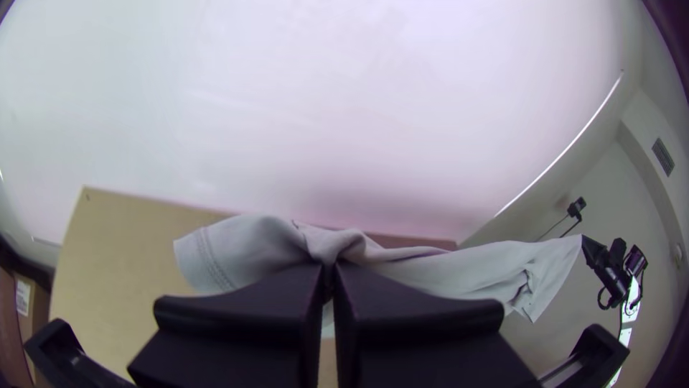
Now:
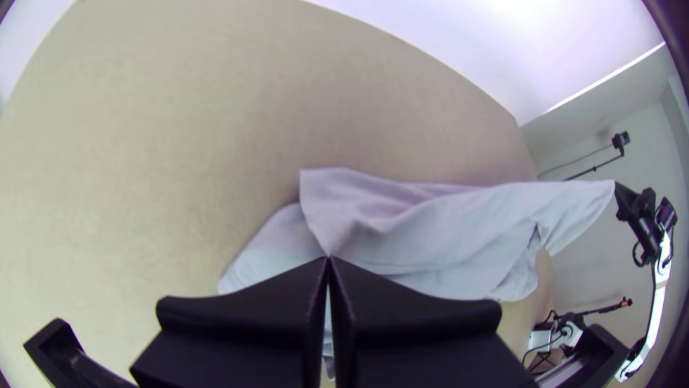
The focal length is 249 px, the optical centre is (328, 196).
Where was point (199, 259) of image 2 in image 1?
out of view
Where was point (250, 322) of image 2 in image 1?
on the gripper
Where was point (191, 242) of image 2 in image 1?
out of view
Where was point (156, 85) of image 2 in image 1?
hidden
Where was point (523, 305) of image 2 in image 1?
out of view
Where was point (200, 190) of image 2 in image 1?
hidden
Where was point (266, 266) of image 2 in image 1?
out of view
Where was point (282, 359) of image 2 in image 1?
on the gripper
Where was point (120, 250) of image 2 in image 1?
out of view
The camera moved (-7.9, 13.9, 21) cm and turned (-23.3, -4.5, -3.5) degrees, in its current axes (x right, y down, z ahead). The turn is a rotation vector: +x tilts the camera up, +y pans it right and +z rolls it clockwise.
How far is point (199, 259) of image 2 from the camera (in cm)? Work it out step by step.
In image 1: out of view, so can't triangulate
Depth ~ 15.8 cm
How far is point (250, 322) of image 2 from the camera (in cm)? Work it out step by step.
In image 1: it moves with the camera, so can't triangulate
Depth ~ 3.7 cm
